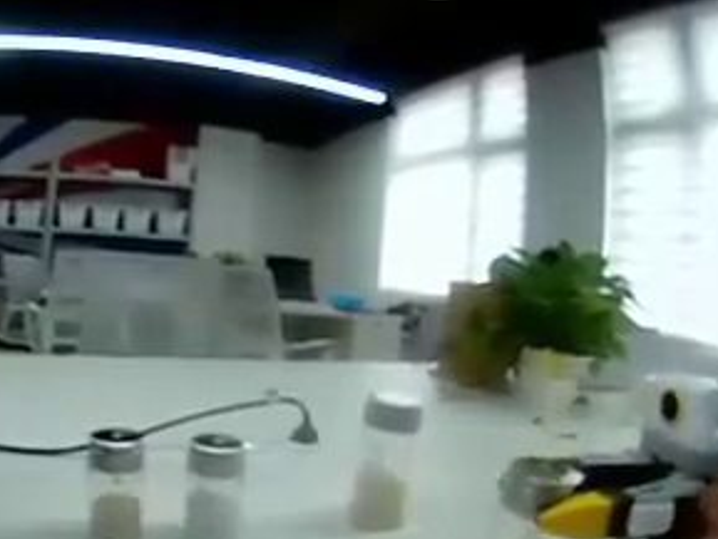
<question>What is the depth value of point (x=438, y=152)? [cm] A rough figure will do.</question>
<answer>Approximately 410 centimetres.</answer>
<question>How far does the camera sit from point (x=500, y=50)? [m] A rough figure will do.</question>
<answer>Approximately 3.46 metres.</answer>
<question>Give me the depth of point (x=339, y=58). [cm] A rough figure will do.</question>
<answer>Approximately 435 centimetres.</answer>
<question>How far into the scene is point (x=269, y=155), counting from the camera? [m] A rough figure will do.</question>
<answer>Approximately 5.50 metres.</answer>
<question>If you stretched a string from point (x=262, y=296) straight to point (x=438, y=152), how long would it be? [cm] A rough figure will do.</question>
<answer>Approximately 242 centimetres.</answer>
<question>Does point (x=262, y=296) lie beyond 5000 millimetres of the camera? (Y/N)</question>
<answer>N.</answer>
